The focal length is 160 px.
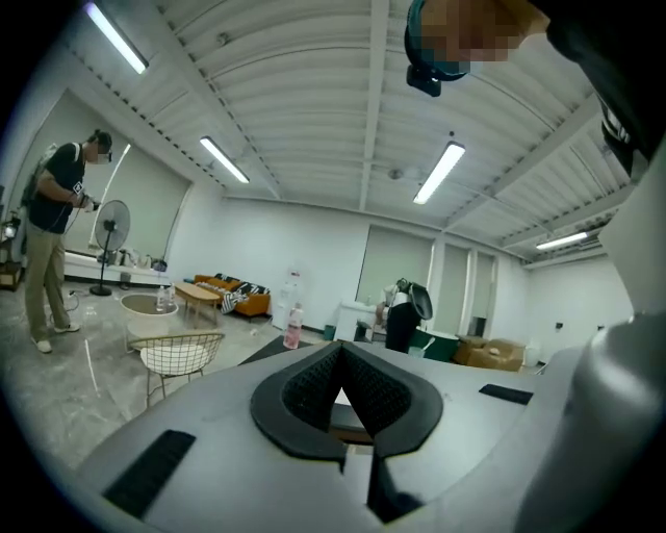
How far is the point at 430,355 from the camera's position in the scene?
7.025 feet

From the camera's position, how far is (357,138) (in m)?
1.60

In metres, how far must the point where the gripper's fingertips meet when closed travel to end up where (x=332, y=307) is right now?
3.01

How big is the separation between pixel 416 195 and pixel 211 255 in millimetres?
4564

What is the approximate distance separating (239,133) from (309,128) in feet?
3.43

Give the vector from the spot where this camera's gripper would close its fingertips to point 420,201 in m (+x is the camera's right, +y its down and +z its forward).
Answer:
(1.271, -1.017, 1.978)

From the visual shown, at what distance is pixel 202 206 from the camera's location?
3002 millimetres

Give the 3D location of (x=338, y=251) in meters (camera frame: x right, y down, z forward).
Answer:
(0.066, -0.290, 3.183)

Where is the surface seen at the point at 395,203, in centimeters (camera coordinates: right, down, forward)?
(116.3, -119.7, 279.6)

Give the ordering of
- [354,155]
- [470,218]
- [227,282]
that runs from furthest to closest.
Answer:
[227,282], [470,218], [354,155]

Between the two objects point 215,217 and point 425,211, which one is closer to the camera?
point 425,211

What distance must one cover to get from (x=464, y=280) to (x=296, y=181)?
4125 mm

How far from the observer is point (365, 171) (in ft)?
6.57

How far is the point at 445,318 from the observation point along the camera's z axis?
2799mm

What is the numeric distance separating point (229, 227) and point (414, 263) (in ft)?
14.51

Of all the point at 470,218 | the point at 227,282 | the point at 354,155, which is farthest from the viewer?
the point at 227,282

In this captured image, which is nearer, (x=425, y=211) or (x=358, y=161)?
(x=358, y=161)

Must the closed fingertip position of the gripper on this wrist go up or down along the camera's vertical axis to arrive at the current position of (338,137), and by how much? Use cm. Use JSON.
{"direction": "up", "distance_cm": 164.6}

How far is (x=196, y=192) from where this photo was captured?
8.902 feet

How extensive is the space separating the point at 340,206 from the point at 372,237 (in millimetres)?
922

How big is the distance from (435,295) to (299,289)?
2.76 metres

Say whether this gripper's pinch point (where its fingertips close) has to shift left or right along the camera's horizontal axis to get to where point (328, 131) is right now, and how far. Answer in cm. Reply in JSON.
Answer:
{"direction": "left", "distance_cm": 9.6}

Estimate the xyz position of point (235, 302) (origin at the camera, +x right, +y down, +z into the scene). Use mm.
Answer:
(-1795, 665, 2509)

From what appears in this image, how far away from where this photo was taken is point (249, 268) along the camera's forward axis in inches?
128.36

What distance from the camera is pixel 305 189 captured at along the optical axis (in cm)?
304.1

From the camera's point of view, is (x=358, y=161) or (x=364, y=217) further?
(x=364, y=217)

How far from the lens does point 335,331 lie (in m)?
2.46
